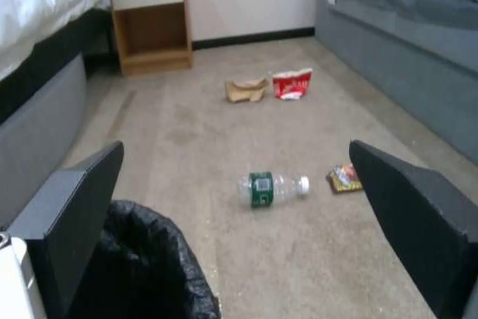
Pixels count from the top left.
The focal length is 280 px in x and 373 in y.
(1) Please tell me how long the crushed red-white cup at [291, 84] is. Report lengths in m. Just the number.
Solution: 0.153
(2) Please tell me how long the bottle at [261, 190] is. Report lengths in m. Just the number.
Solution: 0.175
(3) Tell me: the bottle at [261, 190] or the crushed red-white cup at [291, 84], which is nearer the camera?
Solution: bottle
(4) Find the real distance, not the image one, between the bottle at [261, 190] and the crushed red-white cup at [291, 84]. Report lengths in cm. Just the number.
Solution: 58.9
